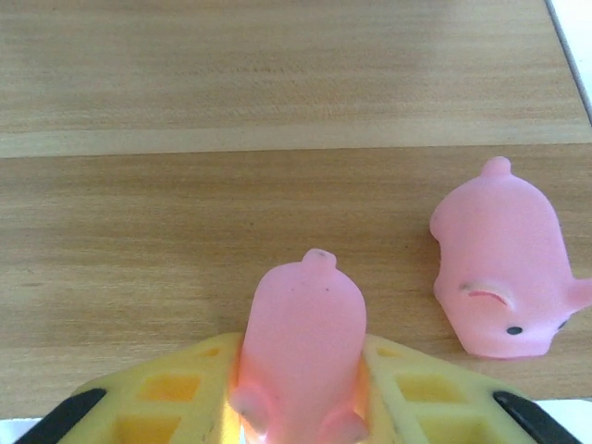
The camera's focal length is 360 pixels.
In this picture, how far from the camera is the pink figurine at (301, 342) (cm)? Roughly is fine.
7 cm, roughly.
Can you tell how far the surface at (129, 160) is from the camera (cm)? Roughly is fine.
The camera is 12 cm from the surface at (129, 160).
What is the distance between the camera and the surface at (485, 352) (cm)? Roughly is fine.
The depth is 10 cm.
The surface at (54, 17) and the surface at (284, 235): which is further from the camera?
Farther: the surface at (54, 17)
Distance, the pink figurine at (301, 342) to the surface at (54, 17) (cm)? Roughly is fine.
16 cm
